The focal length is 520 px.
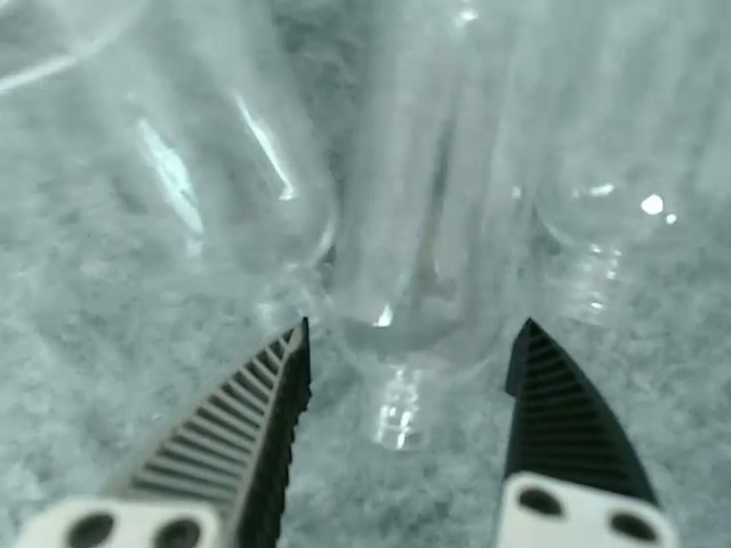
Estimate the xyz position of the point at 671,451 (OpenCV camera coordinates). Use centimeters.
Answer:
(8.5, 4.9, 14.0)

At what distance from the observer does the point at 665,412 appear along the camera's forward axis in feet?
0.452

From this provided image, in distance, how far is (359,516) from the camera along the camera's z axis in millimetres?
150

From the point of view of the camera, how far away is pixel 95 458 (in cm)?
14.7

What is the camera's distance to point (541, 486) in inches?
2.91

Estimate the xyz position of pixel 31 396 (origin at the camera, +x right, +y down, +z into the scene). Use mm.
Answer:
(-88, 34, 142)

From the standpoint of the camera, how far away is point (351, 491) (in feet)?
0.485

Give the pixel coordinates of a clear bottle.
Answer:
(400, 228)

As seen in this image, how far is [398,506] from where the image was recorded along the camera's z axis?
14.9 cm

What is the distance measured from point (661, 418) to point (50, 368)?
0.163 m

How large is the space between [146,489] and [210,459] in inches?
0.41

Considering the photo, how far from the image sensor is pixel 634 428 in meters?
0.139

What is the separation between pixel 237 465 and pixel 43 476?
0.316 ft

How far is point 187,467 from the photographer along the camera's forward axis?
0.085 m

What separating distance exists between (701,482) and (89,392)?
170mm
